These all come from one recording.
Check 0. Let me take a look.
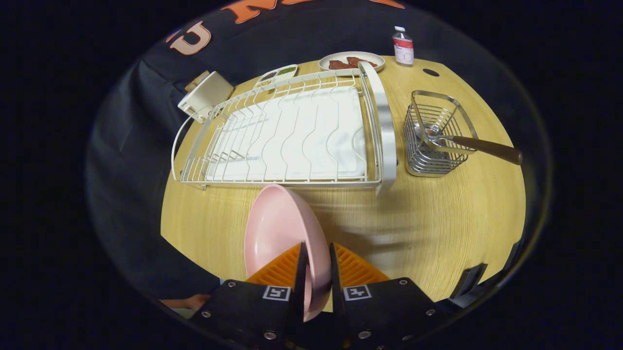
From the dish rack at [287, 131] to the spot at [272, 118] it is 7.1 centimeters.
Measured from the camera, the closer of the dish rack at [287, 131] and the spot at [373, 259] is the spot at [373, 259].
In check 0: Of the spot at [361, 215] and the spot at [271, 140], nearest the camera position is the spot at [361, 215].
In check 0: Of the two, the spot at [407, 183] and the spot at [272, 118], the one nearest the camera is the spot at [407, 183].
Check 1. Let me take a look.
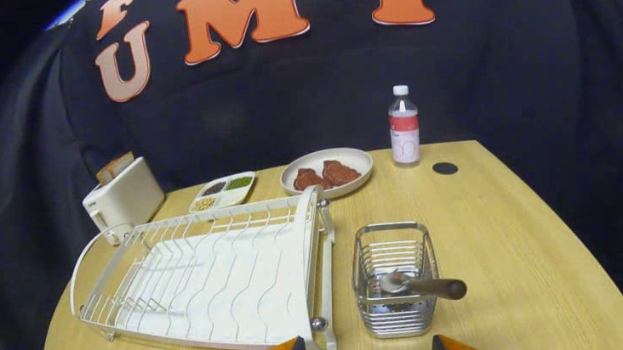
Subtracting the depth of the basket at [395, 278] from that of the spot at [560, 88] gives 25.0 centimeters.
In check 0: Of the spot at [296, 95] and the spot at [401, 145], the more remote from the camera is the spot at [296, 95].
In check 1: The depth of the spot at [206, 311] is 32.5 centimeters.
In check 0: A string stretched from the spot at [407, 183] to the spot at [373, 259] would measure 13.8 centimeters.
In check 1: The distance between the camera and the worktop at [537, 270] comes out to 24.4 centimeters.
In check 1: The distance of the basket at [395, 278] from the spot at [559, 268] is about 23.2 centimeters.
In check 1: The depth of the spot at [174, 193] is 77.6 centimeters.
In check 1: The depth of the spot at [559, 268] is 23.1 centimeters.
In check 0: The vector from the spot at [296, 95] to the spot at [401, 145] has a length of 27.8 centimeters.
